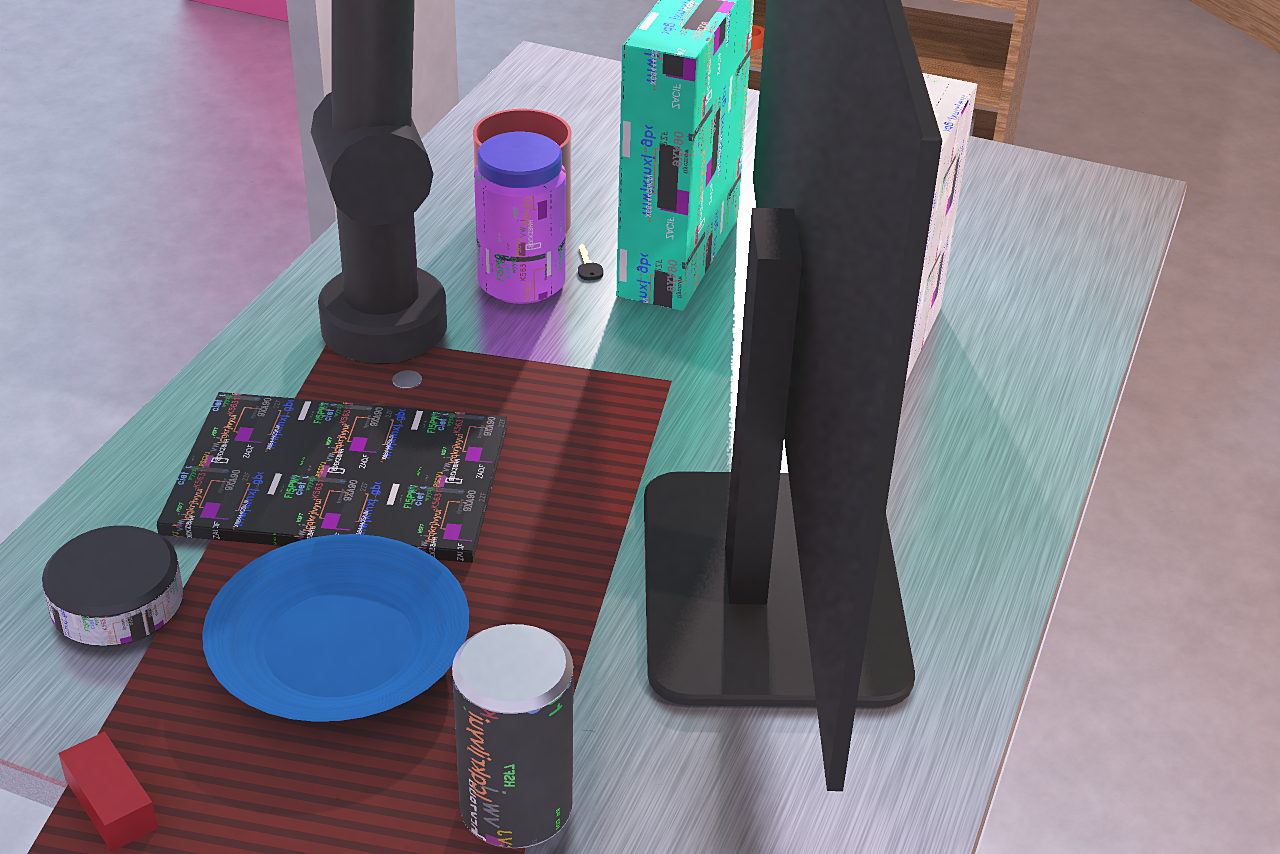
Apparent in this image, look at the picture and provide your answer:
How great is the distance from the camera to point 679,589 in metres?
1.170

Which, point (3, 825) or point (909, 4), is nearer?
point (3, 825)

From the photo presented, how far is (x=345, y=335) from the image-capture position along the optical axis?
1.357 m

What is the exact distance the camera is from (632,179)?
138.1 cm

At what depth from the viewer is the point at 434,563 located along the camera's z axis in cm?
116.4

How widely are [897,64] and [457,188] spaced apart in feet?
3.047

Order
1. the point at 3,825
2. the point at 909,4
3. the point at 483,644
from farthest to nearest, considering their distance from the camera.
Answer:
the point at 909,4, the point at 3,825, the point at 483,644

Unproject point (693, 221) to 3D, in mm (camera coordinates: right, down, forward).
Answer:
(43, -164, 1404)

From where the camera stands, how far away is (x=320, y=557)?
1.175 meters

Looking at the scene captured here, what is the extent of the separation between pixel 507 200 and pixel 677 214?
13.4 cm

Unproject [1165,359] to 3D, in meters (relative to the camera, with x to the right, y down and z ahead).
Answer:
(0.890, -0.114, 2.984)

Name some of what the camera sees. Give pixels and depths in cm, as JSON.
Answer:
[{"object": "jar", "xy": [520, 217], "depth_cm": 138.5}, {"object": "plate", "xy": [335, 627], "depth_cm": 114.1}]

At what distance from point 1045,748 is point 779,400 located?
54.67 inches

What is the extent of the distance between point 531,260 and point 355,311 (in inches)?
5.82

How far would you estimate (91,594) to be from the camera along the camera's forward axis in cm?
111.4

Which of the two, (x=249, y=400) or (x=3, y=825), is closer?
(x=249, y=400)

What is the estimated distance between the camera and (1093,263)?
4.970 ft

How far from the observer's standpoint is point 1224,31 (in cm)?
398.5
